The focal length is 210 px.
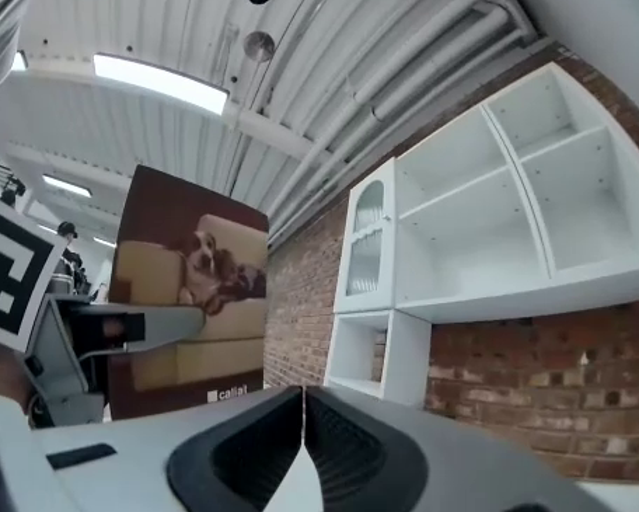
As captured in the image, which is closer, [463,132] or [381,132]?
[463,132]

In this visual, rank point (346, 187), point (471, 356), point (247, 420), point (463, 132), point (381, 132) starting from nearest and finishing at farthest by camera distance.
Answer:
1. point (247, 420)
2. point (471, 356)
3. point (463, 132)
4. point (381, 132)
5. point (346, 187)

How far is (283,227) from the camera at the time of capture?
8.754 ft

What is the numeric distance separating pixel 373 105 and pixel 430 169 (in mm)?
743

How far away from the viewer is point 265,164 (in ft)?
7.45

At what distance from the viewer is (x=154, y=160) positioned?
7.262ft

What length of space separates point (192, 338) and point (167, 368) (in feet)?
0.11

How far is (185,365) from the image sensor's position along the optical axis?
149mm

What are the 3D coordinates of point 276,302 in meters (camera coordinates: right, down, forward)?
(-0.510, 0.550, 2.442)

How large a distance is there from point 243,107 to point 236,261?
6.506 feet

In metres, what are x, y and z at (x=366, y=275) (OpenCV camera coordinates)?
(0.172, 0.070, 0.764)

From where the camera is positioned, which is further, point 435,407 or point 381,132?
point 381,132

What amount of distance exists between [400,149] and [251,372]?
5.414 feet

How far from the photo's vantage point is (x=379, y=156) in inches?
63.41

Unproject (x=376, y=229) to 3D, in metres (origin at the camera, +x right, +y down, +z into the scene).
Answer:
(0.217, -0.104, 0.807)

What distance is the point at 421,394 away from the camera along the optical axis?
580 mm

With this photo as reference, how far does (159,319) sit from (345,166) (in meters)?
1.80

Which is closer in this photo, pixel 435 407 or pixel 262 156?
pixel 435 407

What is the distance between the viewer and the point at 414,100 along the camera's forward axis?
3.703 feet

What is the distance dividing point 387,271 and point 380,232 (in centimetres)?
18.1

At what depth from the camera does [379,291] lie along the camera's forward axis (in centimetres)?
66.7

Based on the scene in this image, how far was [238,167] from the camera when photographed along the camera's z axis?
233.6cm

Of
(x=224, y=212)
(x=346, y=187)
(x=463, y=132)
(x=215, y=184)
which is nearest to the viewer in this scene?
(x=224, y=212)
